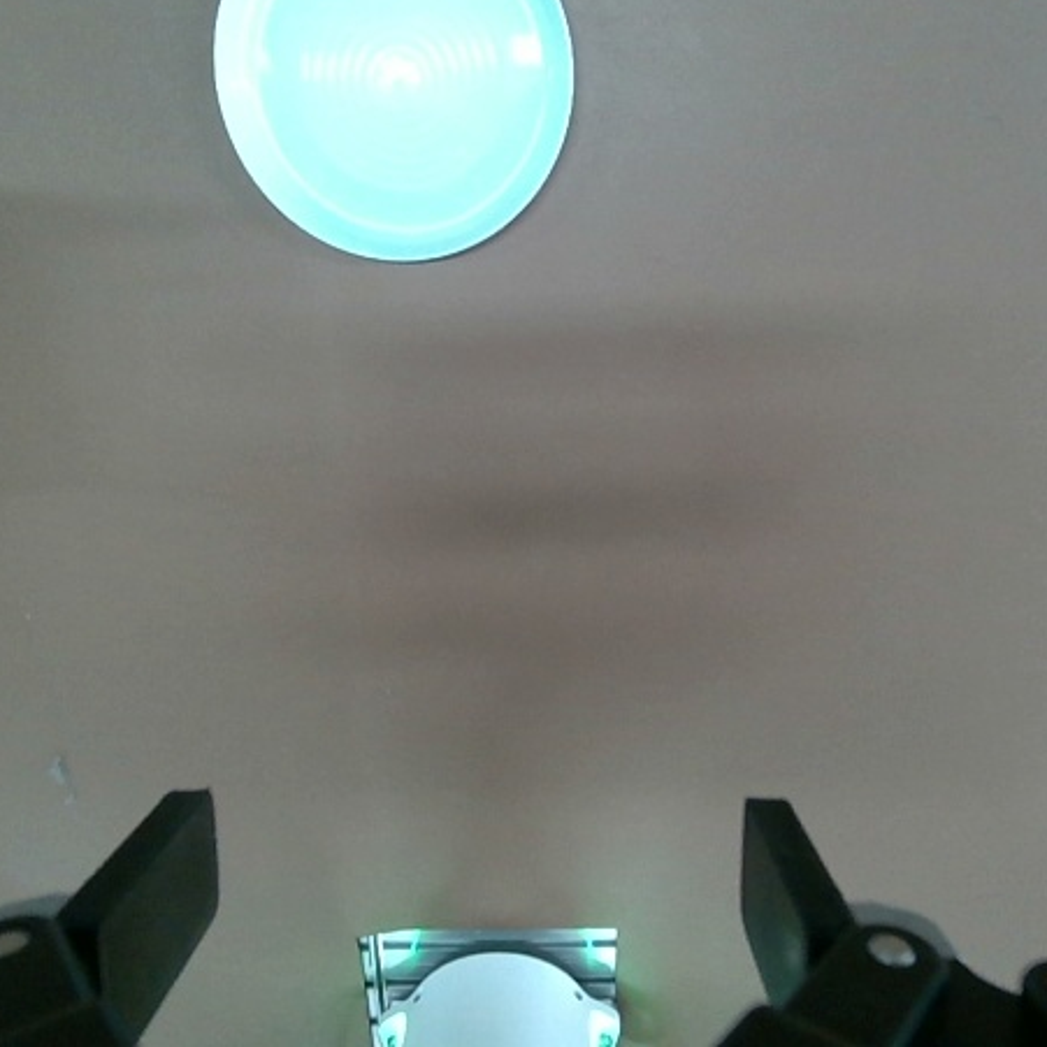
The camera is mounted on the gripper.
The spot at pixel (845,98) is 0 centimetres above the work surface.
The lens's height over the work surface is 53 centimetres.
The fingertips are 39 centimetres off the work surface.
